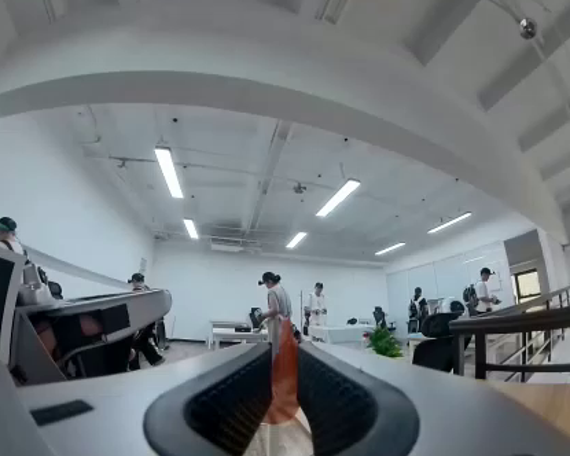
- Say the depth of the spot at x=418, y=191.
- 4.39 meters
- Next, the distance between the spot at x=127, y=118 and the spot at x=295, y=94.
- 2.88 meters
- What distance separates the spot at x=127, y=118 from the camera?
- 2.43 meters
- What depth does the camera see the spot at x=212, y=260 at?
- 6.10 meters
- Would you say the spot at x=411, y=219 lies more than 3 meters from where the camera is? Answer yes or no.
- Yes
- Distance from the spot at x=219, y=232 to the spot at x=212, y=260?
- 0.90 meters
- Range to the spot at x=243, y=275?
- 6.14 meters
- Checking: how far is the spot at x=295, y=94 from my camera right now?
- 1.01 meters
